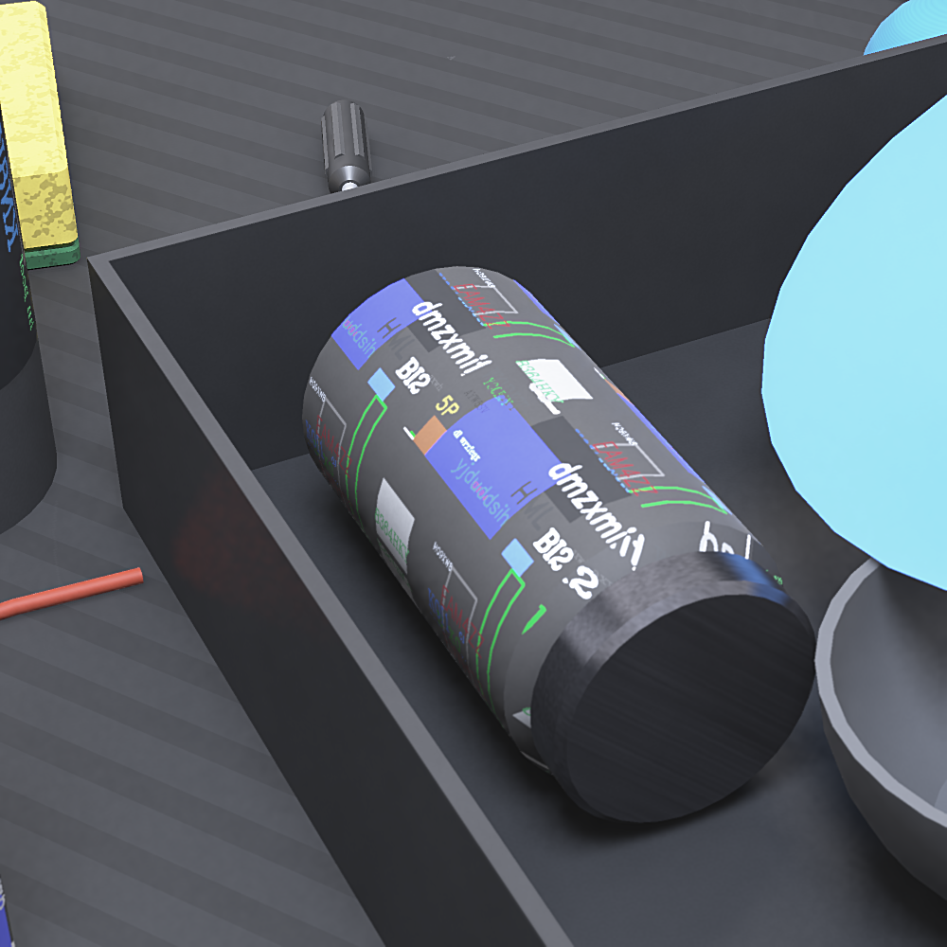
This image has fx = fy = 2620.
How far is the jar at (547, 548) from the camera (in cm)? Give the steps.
True size ≈ 6.7 cm
Opposite edges: (443, 644), (666, 440)
Size in pixels = sqrt((666 - 443)^2 + (644 - 440)^2) = 302 px
Depth = focal length * true size / size in pixels = 2620 * 6.7 / 302 = 58.1 cm
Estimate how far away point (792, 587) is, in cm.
63.1
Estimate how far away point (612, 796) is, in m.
0.55
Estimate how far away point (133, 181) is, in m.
0.81
